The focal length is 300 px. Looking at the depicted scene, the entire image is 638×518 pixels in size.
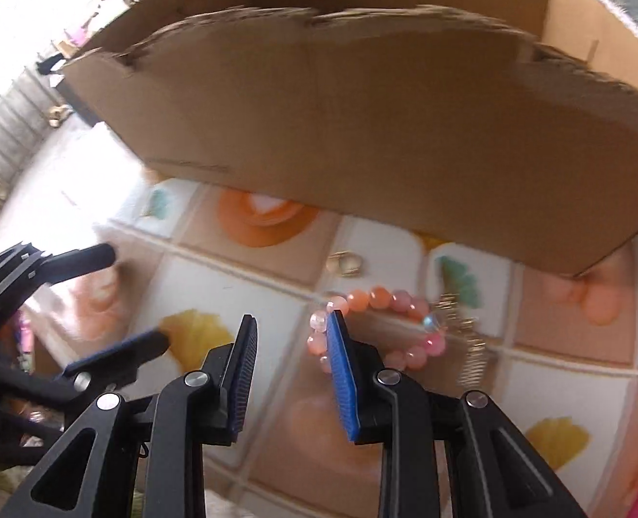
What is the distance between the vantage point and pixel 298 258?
0.495 feet

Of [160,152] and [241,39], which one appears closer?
[241,39]

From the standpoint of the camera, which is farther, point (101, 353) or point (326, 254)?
point (326, 254)

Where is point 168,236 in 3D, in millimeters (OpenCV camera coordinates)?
(-95, -14, 171)

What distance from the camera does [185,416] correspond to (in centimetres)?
6.0

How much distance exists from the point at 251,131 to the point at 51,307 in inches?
8.55

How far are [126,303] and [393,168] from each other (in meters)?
0.169

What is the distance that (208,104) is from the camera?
0.315 ft

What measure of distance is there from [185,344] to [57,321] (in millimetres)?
130

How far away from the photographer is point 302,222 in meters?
0.158

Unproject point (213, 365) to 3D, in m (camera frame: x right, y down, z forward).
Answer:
(-0.032, 0.034, 0.085)

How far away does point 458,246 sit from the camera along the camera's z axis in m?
0.139

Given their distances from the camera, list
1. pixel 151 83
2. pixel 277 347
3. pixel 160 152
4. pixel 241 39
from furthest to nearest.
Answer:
pixel 160 152, pixel 277 347, pixel 151 83, pixel 241 39

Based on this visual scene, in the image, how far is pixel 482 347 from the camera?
0.389ft

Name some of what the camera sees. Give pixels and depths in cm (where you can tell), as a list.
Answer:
- flowery tiled table [559, 391]
- small ring [349, 265]
- brown cardboard box [389, 123]: 7.9 cm

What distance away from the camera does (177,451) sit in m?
0.049

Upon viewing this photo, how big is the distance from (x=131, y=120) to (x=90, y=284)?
121 mm

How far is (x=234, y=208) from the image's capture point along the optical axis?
6.69 inches
